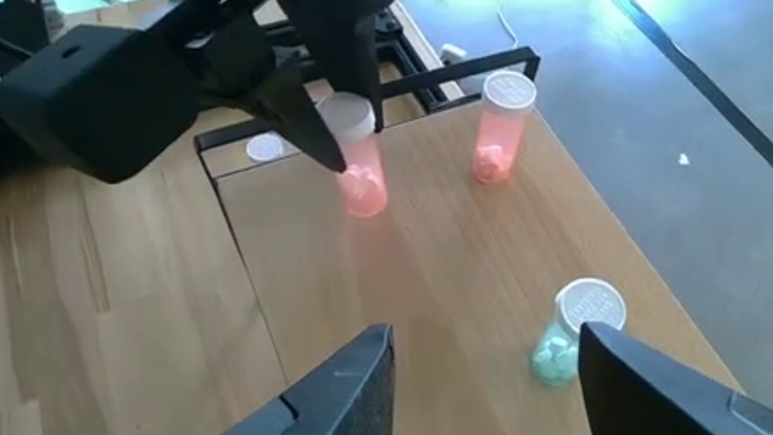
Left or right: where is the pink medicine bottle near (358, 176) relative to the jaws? left
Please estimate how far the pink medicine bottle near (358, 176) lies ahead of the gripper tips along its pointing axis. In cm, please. 18.3 centimetres
